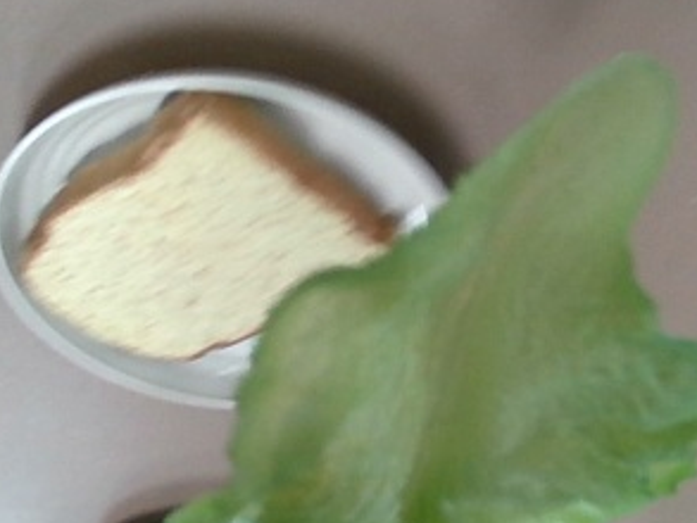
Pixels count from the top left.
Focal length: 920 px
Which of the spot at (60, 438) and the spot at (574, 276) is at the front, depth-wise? spot at (574, 276)
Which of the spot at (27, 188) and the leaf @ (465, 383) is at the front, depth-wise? leaf @ (465, 383)
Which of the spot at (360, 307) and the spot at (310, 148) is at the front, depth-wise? spot at (360, 307)
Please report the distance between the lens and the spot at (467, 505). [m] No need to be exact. 0.14
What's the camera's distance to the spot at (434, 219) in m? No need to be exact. 0.14
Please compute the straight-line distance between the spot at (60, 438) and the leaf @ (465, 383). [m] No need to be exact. 0.45
